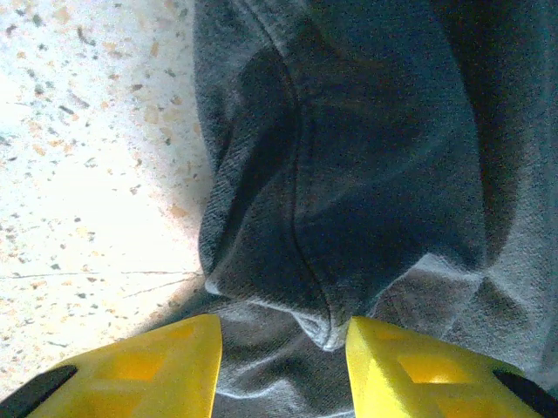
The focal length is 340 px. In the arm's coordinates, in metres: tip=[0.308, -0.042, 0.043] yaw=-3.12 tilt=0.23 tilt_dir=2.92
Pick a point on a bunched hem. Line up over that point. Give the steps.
Bunched hem: at (301, 261)
Going straight down, the gripper lands at: (274, 298)
Error right in the image ≈ 0.004 m
Error up in the image ≈ 0.023 m
Image right, in the arm's axes = (cos(yaw), sin(yaw)) = (cos(-3.12), sin(-3.12)) = (-1.000, -0.022)
Image up, in the arm's axes = (-sin(yaw), cos(yaw)) = (0.022, -1.000)
Move = error right × image right + error up × image up = 0.004 × (-1.000, -0.022) + 0.023 × (0.022, -1.000) = (-0.003, -0.023) m
Goal = tip + move = (0.308, -0.042) + (-0.003, -0.023) = (0.305, -0.065) m
Distance to move = √((-0.003)² + (-0.023)²) = 0.023 m
Lined up before the move (within 0.02 m)? 0.023 ≥ 0.02, so no
